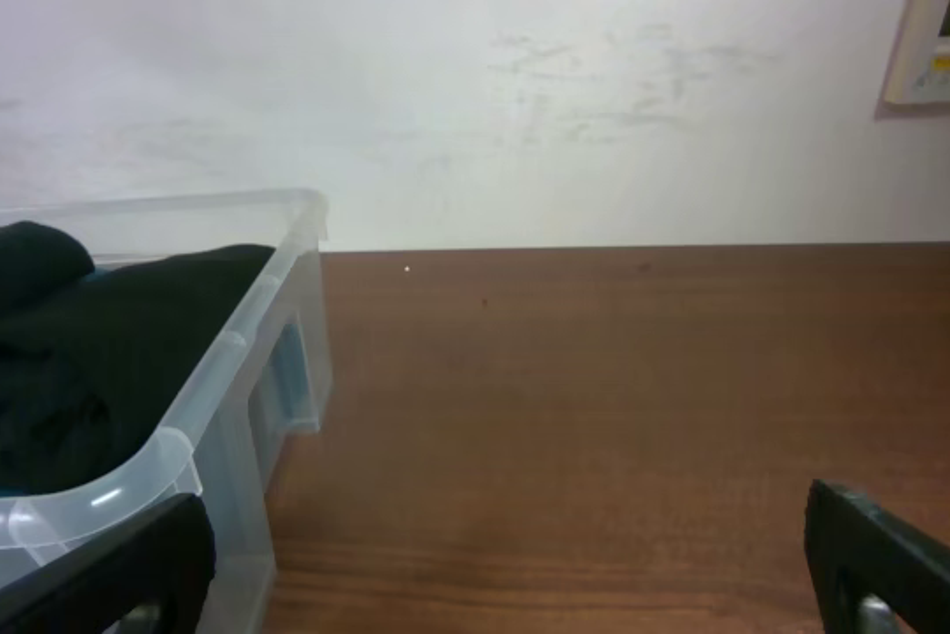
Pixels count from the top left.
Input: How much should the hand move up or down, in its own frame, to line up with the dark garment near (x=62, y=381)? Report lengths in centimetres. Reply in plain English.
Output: Move the gripper 3.2 cm down.
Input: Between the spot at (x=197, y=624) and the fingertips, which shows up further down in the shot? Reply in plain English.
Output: In the shot, the spot at (x=197, y=624) appears further down.
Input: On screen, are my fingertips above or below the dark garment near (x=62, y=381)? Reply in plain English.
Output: In the picture, the fingertips are below the dark garment near (x=62, y=381).
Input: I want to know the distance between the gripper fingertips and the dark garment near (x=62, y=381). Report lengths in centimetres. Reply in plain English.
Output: It measures 17.8 cm.
